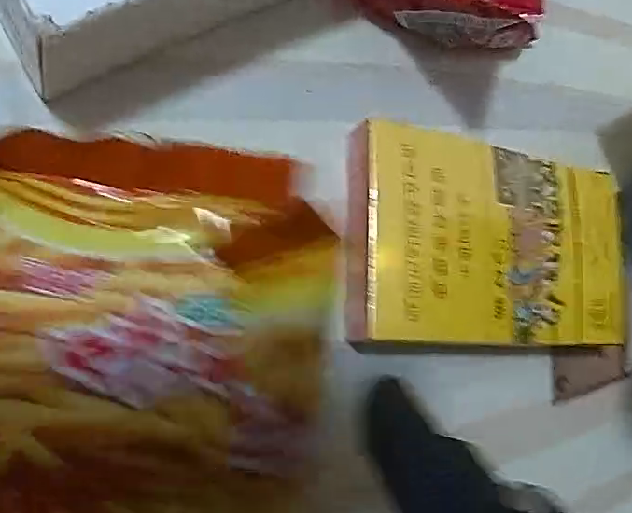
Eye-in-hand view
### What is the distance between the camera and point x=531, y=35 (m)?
0.16 m or so.

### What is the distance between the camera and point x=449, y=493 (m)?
0.09 m or so.

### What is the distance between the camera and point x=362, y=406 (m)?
0.14 m or so.

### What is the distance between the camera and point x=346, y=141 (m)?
0.15 m or so.

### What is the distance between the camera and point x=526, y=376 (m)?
0.16 m or so.

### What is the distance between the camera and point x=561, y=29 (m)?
0.20 m or so.

